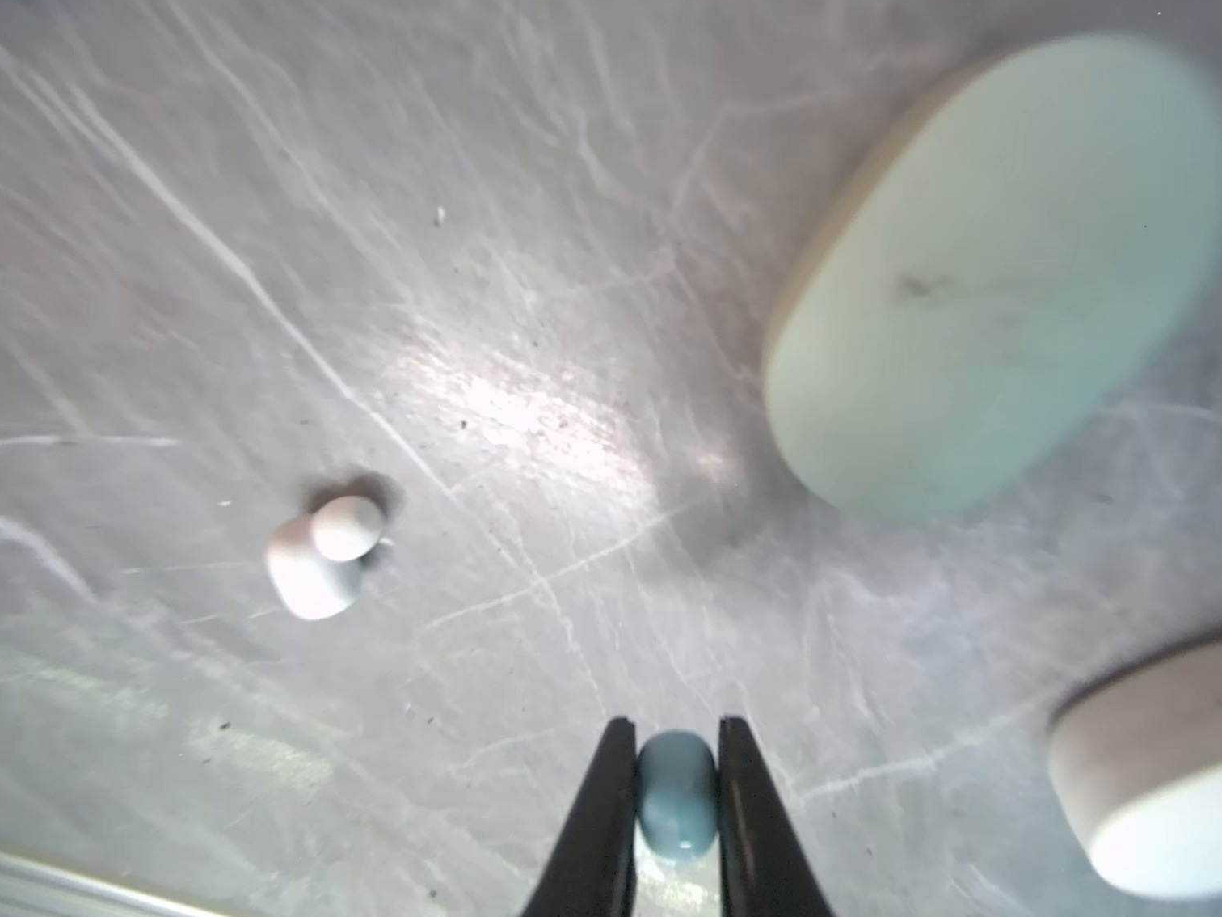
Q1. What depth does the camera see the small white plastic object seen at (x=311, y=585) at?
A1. 11.2 centimeters.

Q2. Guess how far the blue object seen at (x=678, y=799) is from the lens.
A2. 8.4 centimeters.

